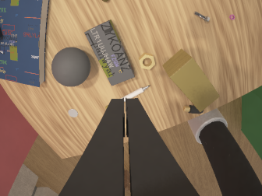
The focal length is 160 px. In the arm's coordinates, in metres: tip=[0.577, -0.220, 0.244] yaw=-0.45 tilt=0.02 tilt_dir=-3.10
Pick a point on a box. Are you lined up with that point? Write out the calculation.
Box: at (110, 52)
Where the gripper would land: (125, 41)
Error right in the image ≈ -0.023 m
Error up in the image ≈ -0.011 m
Image right, in the arm's axes = (cos(yaw), sin(yaw)) = (cos(-0.45), sin(-0.45)) = (0.900, -0.435)
Image up, in the arm's axes = (-sin(yaw), cos(yaw)) = (0.435, 0.900)
Move = error right × image right + error up × image up = -0.023 × (0.900, -0.435) + (-0.011) × (0.435, 0.900) = (-0.025, 0.000) m
Goal = tip + move = (0.577, -0.220) + (-0.025, 0.000) = (0.552, -0.220) m
Length of the move = √((-0.025)² + 0.000²) = 0.025 m
Lined up (within 0.02 m)? 0.025 ≥ 0.02, so no
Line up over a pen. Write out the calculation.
Pen: at (133, 93)
Where the gripper would land: (125, 41)
Error right in the image ≈ 0.015 m
Error up in the image ≈ -0.099 m
Image right, in the arm's axes = (cos(yaw), sin(yaw)) = (cos(-0.45), sin(-0.45)) = (0.900, -0.435)
Image up, in the arm's axes = (-sin(yaw), cos(yaw)) = (0.435, 0.900)
Move = error right × image right + error up × image up = 0.015 × (0.900, -0.435) + (-0.099) × (0.435, 0.900) = (-0.030, -0.096) m
Goal = tip + move = (0.577, -0.220) + (-0.030, -0.096) = (0.547, -0.316) m
Length of the move = √((-0.030)² + (-0.096)²) = 0.101 m
Lined up to begin with (within 0.02 m)? 0.101 ≥ 0.02, so no
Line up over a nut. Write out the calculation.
Nut: at (146, 64)
Where the gripper would land: (125, 41)
Error right in the image ≈ 0.038 m
Error up in the image ≈ -0.043 m
Image right, in the arm's axes = (cos(yaw), sin(yaw)) = (cos(-0.45), sin(-0.45)) = (0.900, -0.435)
Image up, in the arm's axes = (-sin(yaw), cos(yaw)) = (0.435, 0.900)
Move = error right × image right + error up × image up = 0.038 × (0.900, -0.435) + (-0.043) × (0.435, 0.900) = (0.015, -0.055) m
Goal = tip + move = (0.577, -0.220) + (0.015, -0.055) = (0.592, -0.275) m
Length of the move = √(0.015² + (-0.055)²) = 0.057 m
Lined up to begin with (within 0.02 m)? 0.057 ≥ 0.02, so no
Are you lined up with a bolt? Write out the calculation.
Bolt: at (202, 16)
Where the gripper would land: (125, 41)
Error right in the image ≈ 0.135 m
Error up in the image ≈ 0.050 m
Image right, in the arm's axes = (cos(yaw), sin(yaw)) = (cos(-0.45), sin(-0.45)) = (0.900, -0.435)
Image up, in the arm's axes = (-sin(yaw), cos(yaw)) = (0.435, 0.900)
Move = error right × image right + error up × image up = 0.135 × (0.900, -0.435) + 0.050 × (0.435, 0.900) = (0.143, -0.014) m
Goal = tip + move = (0.577, -0.220) + (0.143, -0.014) = (0.720, -0.234) m
Length of the move = √(0.143² + (-0.014)²) = 0.144 m
Lined up (within 0.02 m)? 0.144 ≥ 0.02, so no
